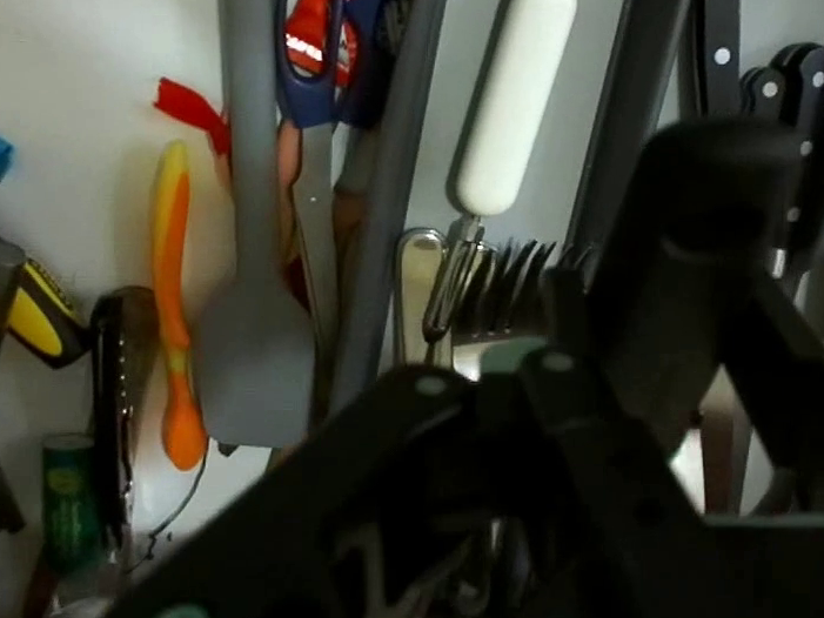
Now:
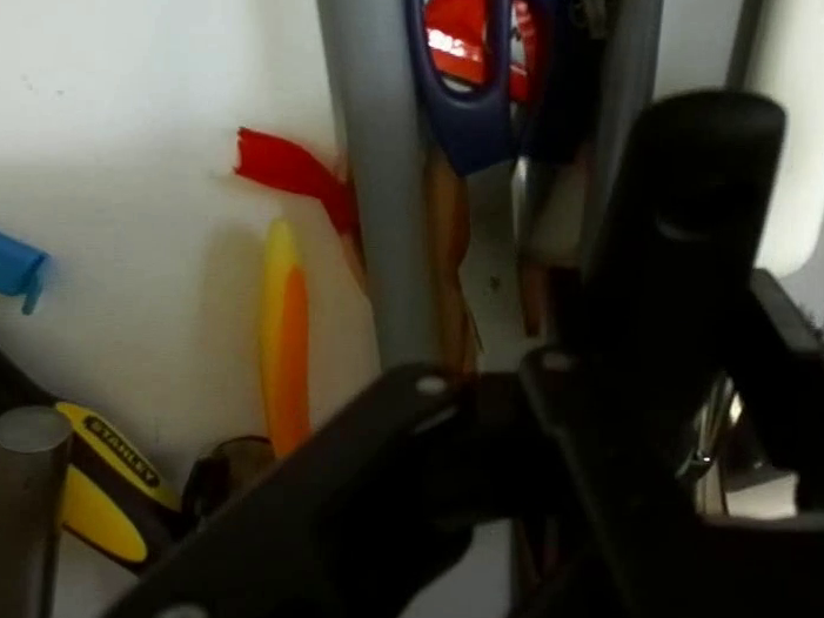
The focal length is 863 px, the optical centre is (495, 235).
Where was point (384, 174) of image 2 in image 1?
[250, 121]
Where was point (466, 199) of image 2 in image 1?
[301, 144]
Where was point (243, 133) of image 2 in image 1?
[163, 80]
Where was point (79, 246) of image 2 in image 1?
[36, 142]
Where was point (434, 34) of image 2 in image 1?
[291, 38]
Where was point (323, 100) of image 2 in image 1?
[216, 68]
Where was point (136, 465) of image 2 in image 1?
[59, 294]
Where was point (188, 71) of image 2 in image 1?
[127, 37]
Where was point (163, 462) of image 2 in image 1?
[77, 295]
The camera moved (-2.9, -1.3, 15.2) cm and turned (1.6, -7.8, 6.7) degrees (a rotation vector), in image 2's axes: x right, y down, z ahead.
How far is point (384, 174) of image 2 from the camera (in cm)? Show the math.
Match in image 1: (250, 121)
Lens distortion: small
Corrected for the turn = (250, 121) rotated by (-1.6, 7.8, -6.7) degrees = (363, 170)
Shift in x = 363 − 384 = -21 px
Pixels from centre = 363 − 495 = -132 px
Depth = (focal length × move right − pixels from centre × move ahead) / shift = (863 × (-2.9) − (-132) × 15.2) / (-21) = (-2502.7 − (-2006.4)) / (-21) = -496.3 / (-21) = 23.6 cm
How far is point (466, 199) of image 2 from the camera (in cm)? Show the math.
Match in image 1: (301, 144)
Lens distortion: small
Corrected for the turn = (301, 144) rotated by (-1.6, 7.8, -6.7) degrees = (414, 186)
Shift in x = 414 − 466 = -52 px
Pixels from centre = 414 − 495 = -81 px
Depth = (focal length × move right − pixels from centre × move ahead) / shift = (863 × (-2.9) − (-81) × 15.2) / (-52) = (-2502.7 − (-1231.2)) / (-52) = -1271.5 / (-52) = 24.5 cm
